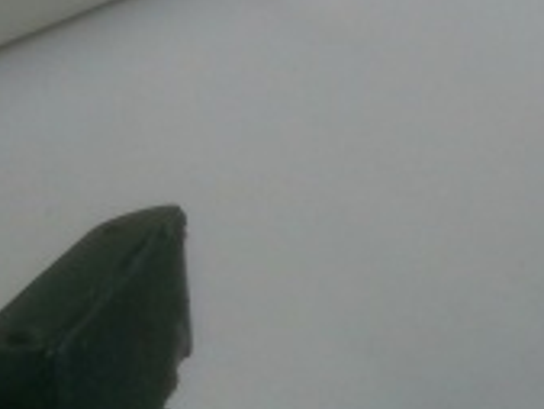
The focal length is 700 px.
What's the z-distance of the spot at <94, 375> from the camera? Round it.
7 centimeters
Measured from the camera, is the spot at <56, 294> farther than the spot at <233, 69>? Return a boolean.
false
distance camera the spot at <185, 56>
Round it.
34 centimeters
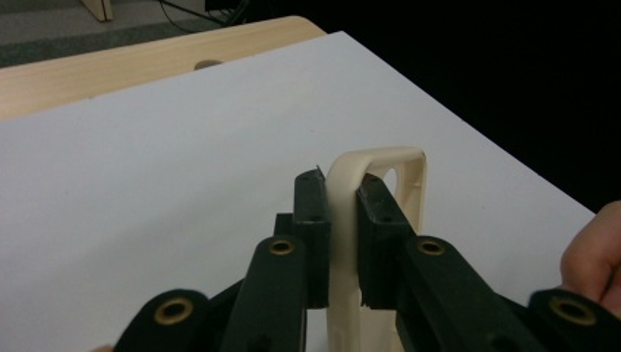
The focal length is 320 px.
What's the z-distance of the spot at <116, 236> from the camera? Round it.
23 centimeters
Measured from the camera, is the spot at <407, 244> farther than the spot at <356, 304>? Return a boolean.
false
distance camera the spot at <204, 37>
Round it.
45 centimeters
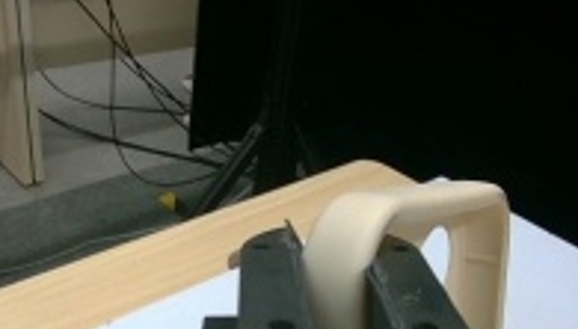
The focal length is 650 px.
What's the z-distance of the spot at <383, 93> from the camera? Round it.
141 centimeters
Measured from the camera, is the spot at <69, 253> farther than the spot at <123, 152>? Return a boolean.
false
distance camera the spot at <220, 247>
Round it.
56 centimeters
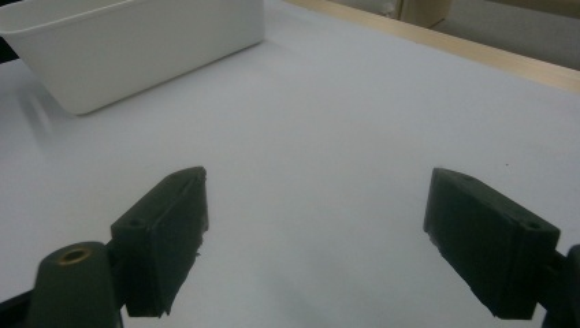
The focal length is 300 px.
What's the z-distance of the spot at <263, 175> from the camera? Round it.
25 centimeters
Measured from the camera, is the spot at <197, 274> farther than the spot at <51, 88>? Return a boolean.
false
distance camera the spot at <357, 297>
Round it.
17 centimeters
